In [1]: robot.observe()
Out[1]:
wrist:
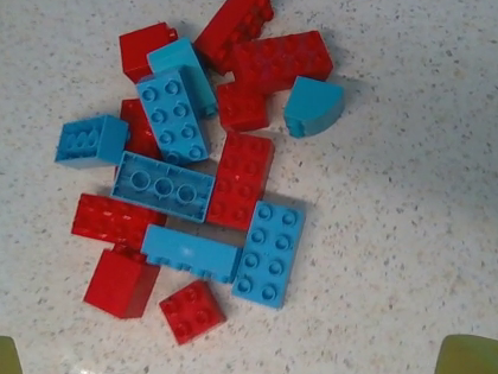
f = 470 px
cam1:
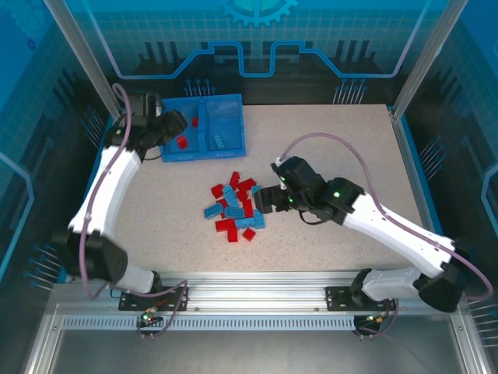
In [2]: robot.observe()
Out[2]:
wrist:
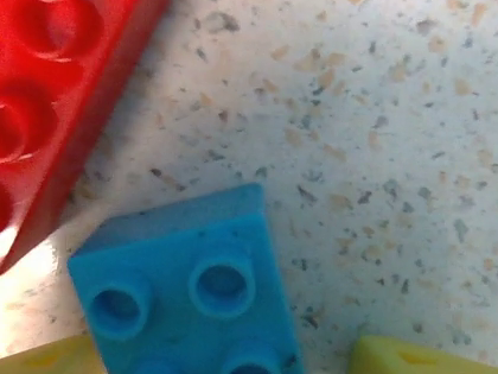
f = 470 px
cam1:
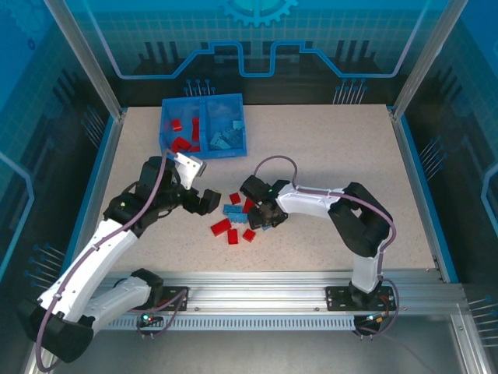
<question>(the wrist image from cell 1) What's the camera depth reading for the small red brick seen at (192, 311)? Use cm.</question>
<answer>29.9 cm.</answer>
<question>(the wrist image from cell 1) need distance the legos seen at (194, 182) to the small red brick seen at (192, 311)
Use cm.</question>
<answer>8.7 cm.</answer>
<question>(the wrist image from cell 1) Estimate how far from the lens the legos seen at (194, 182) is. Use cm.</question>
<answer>32.1 cm.</answer>
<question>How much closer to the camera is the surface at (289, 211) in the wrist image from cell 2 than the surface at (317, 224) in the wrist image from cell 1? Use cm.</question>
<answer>22.8 cm.</answer>
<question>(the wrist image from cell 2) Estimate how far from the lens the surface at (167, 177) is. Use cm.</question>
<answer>8.5 cm.</answer>
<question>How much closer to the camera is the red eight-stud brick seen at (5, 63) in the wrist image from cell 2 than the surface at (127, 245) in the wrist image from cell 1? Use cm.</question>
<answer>25.6 cm.</answer>
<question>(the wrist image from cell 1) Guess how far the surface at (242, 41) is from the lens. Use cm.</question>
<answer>31.3 cm.</answer>
